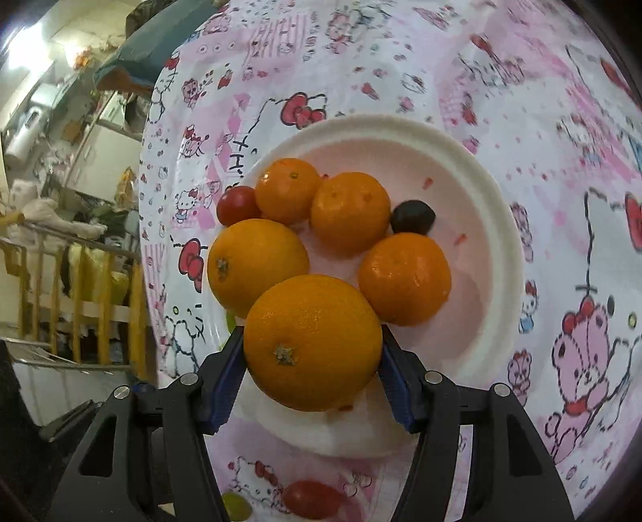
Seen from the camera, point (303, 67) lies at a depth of 19 cm.
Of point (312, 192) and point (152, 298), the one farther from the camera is point (152, 298).
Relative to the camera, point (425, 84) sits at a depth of 12 cm.
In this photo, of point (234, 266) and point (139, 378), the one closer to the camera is point (234, 266).
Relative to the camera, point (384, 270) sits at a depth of 10 cm.
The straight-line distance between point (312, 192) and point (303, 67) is 17 cm.
